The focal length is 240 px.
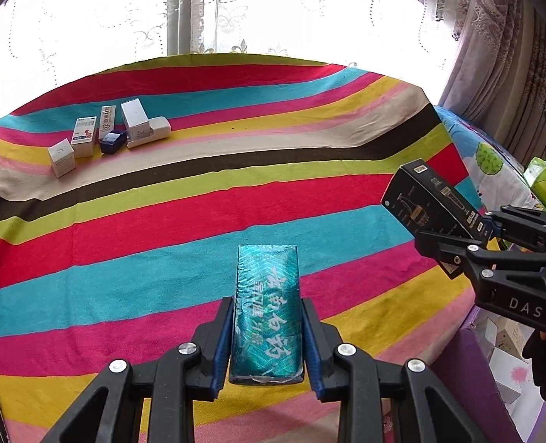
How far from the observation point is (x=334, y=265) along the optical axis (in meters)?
0.208

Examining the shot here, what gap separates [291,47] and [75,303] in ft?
2.177

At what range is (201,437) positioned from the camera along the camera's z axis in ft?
0.318

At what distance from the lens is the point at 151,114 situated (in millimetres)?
392

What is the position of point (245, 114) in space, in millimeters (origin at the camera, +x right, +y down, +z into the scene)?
(-54, -216, 440)

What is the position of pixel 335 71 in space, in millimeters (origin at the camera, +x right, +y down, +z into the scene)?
(160, -381, 498)

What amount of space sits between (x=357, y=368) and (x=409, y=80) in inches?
36.11

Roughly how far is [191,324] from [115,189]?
215 mm

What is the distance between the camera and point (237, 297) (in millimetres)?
103

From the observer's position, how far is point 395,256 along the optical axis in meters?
0.225

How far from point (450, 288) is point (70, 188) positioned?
515mm

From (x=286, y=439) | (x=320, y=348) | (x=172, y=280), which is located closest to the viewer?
(x=320, y=348)

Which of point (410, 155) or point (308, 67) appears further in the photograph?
point (308, 67)

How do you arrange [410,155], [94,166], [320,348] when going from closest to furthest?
1. [320,348]
2. [94,166]
3. [410,155]

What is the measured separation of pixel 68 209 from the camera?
223 millimetres

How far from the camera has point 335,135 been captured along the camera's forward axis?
1.393 ft

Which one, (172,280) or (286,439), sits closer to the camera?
(286,439)

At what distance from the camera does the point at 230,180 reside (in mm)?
285

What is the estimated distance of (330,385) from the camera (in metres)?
0.061

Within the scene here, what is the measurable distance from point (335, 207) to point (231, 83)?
0.378 m

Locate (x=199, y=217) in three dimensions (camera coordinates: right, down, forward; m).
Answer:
(-0.074, -0.005, 0.234)

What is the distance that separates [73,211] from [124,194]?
0.077 metres

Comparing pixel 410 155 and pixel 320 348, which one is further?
pixel 410 155
